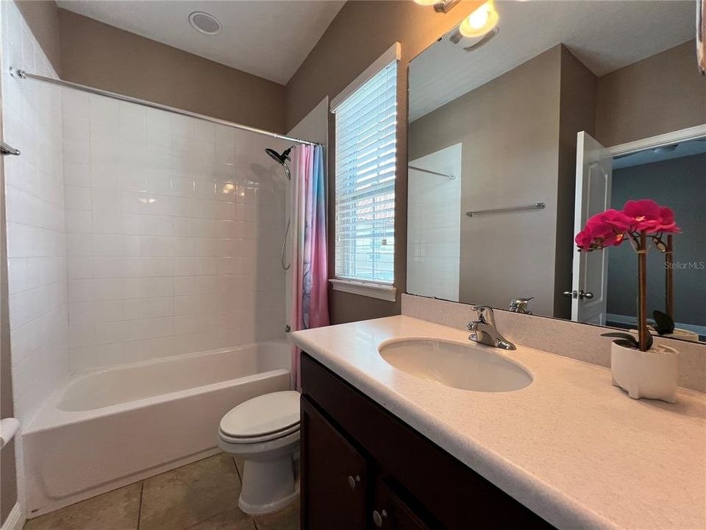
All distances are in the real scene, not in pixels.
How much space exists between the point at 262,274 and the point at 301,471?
1759 mm

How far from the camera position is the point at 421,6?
4.07 ft

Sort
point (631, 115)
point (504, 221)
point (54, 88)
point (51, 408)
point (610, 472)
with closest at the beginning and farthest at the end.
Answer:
point (610, 472)
point (631, 115)
point (504, 221)
point (51, 408)
point (54, 88)

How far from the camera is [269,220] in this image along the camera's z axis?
2531 millimetres

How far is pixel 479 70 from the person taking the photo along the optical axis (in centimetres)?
105

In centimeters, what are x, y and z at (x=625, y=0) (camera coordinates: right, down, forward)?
(70, -68, 73)

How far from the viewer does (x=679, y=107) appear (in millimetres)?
649

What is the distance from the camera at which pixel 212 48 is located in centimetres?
210

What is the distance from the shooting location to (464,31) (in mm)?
1074

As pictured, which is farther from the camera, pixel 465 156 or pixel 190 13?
pixel 190 13

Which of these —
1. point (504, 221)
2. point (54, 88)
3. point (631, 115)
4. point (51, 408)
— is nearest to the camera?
point (631, 115)

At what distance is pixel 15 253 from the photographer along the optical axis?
4.11 ft

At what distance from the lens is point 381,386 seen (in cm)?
62

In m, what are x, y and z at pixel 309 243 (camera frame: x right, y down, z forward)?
(-0.28, -0.14, 1.82)

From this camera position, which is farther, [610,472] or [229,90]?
[229,90]

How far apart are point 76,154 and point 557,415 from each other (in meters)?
2.70

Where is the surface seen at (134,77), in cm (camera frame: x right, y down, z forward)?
(-154, -132, 200)

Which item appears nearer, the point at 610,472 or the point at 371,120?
the point at 610,472

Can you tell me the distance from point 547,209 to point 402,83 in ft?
2.97

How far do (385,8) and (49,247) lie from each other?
2.19 metres

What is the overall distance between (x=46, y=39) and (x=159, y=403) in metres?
2.15

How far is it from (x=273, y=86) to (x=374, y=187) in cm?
174

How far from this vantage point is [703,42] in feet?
1.72
